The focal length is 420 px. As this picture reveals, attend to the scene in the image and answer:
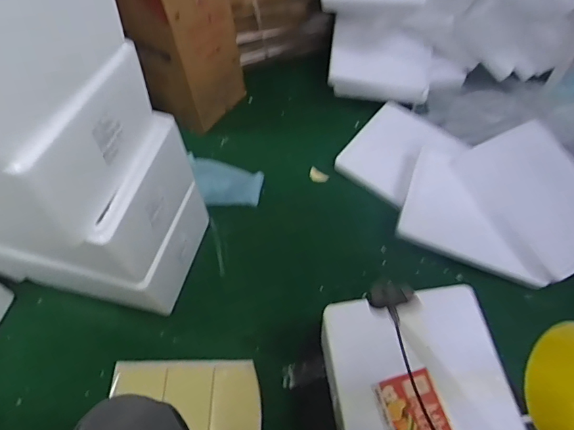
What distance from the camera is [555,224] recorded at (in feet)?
3.51

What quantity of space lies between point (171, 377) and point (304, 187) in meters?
0.56

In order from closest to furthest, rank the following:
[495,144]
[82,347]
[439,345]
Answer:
[439,345] < [82,347] < [495,144]

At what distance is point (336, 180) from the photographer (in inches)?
44.23

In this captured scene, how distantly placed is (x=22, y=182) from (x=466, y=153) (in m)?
1.05

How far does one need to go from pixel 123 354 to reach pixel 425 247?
72.4cm

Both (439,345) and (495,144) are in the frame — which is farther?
(495,144)

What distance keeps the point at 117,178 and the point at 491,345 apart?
648mm

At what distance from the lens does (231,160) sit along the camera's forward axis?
1177 mm

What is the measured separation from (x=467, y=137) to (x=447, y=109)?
0.373ft

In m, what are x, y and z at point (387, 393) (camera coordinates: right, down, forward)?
(0.155, 0.275, 0.649)

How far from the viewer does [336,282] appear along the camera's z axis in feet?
3.38

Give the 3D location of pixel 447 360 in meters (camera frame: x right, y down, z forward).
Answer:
(0.263, 0.239, 0.692)

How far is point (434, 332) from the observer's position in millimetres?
700

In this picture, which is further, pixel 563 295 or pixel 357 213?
pixel 357 213

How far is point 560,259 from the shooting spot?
109.7 centimetres

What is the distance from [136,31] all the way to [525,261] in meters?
1.04

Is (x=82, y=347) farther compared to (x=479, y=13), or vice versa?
(x=479, y=13)

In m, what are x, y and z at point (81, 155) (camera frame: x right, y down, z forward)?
(-0.276, -0.080, 0.576)

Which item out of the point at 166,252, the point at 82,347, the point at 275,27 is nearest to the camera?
the point at 166,252

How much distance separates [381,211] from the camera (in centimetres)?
104.7

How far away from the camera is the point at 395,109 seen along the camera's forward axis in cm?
115.8

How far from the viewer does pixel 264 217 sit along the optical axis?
1097 millimetres
